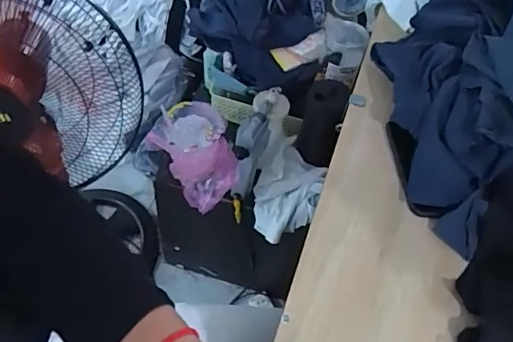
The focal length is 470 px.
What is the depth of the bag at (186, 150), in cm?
94.7
